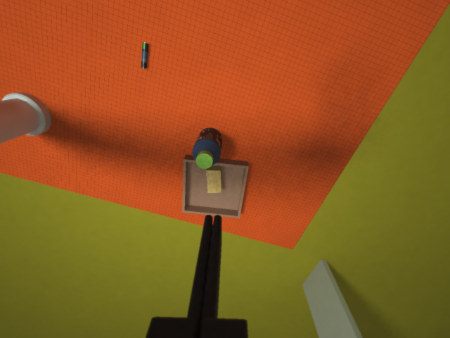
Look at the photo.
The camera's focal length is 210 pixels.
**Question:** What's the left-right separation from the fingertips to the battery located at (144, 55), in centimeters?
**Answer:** Left 15.5 cm

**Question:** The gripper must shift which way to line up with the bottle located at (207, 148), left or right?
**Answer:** Left

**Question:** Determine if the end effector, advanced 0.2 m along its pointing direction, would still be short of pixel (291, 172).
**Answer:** Yep

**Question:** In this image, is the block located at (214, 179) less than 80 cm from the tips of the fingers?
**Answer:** Yep

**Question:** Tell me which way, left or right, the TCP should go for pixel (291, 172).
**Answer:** Right

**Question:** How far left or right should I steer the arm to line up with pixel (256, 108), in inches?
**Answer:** Right 2.5 in

